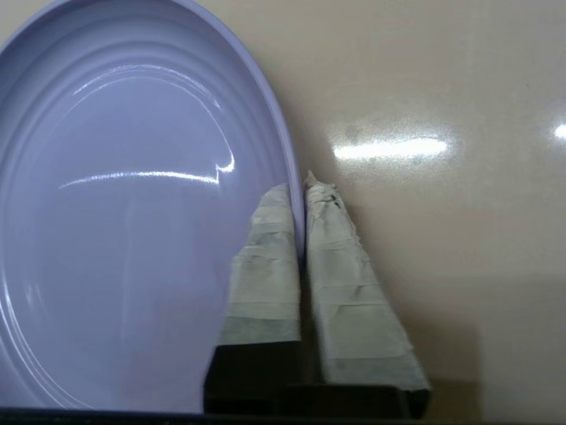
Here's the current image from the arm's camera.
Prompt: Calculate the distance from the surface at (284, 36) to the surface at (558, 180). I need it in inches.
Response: 4

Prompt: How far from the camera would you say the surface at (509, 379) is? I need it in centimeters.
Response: 11

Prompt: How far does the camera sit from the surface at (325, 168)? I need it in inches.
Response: 5

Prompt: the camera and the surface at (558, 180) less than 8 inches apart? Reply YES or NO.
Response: YES.

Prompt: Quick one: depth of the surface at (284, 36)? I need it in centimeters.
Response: 15

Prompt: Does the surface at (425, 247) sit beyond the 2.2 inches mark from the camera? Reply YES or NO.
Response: YES.

